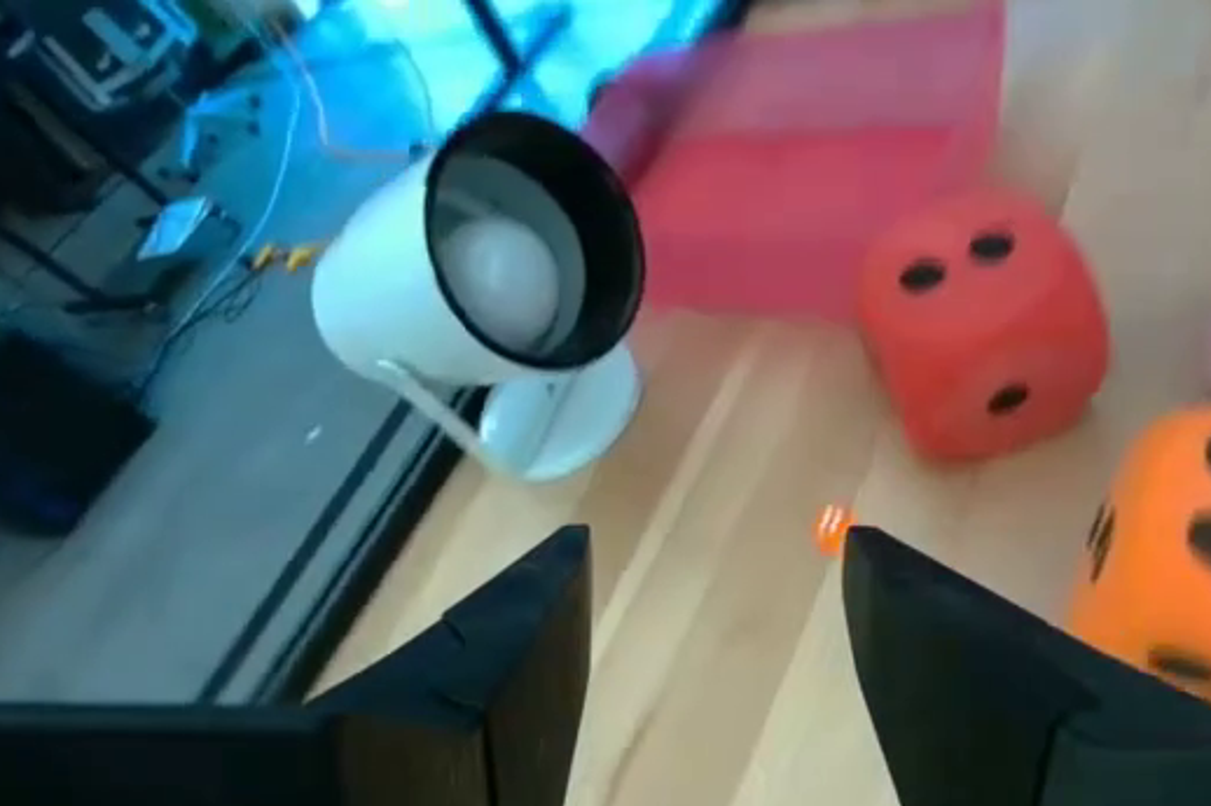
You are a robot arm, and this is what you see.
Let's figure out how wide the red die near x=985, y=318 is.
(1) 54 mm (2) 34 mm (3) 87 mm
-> 3
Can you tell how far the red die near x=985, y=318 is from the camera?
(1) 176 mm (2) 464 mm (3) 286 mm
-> 3
